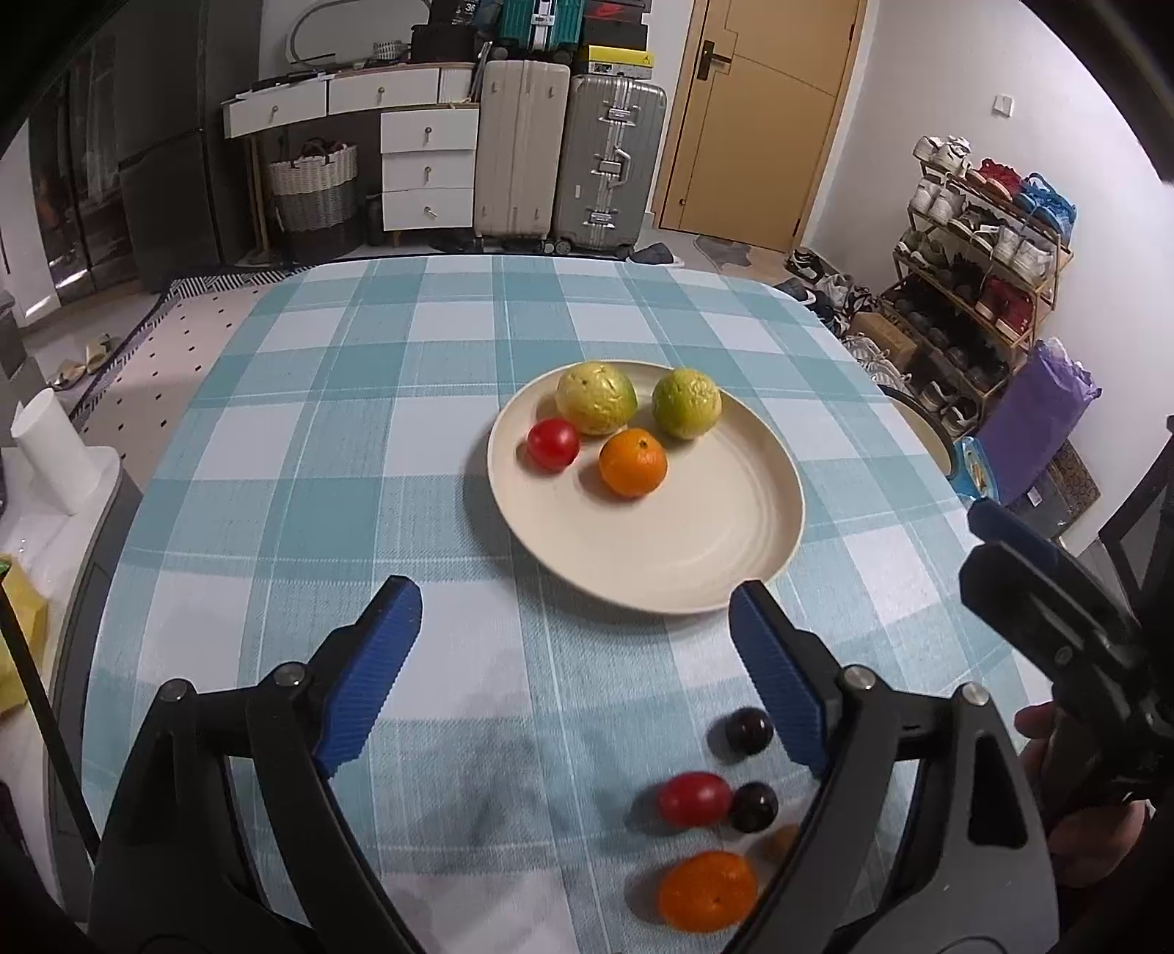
required jaw opening for the larger orange near column 633, row 465	5 centimeters
the larger orange near column 633, row 465 depth value	30 centimeters
viewer distance to the cream plate	32 centimeters
